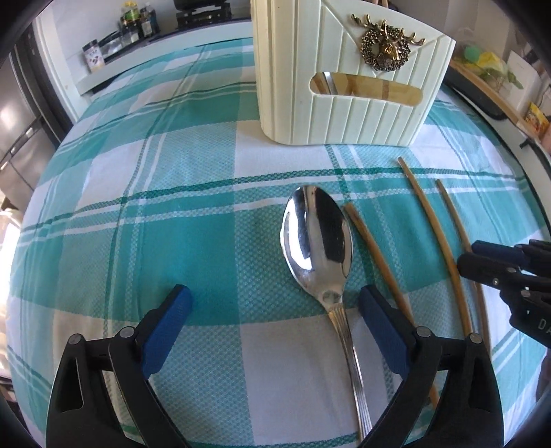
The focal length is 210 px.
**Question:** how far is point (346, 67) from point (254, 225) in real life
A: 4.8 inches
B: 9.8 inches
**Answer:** A

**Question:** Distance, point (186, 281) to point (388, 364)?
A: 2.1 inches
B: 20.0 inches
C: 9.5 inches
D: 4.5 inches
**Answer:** D

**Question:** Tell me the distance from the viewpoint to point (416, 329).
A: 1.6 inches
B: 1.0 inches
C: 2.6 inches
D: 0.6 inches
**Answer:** C

